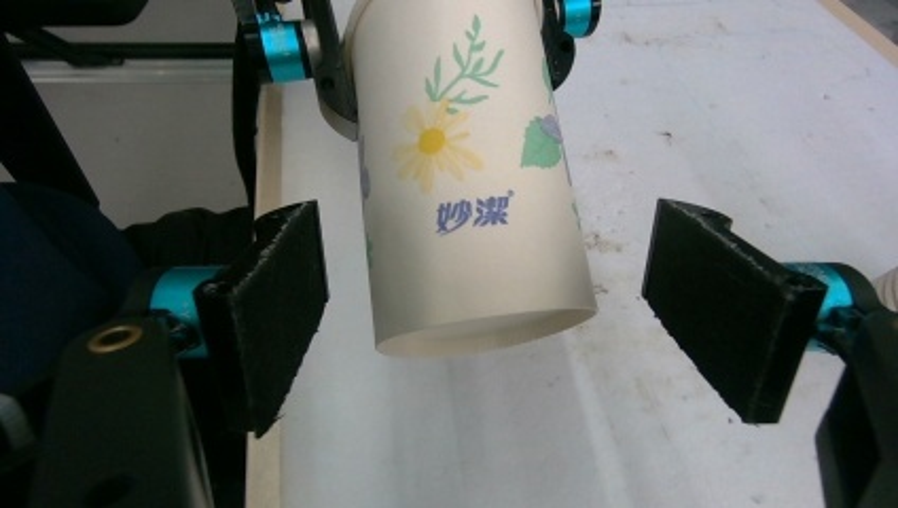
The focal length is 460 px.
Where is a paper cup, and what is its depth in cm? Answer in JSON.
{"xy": [481, 284], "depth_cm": 8.1}
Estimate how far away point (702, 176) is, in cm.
29.7
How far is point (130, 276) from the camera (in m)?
0.30
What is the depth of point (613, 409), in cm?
20.8
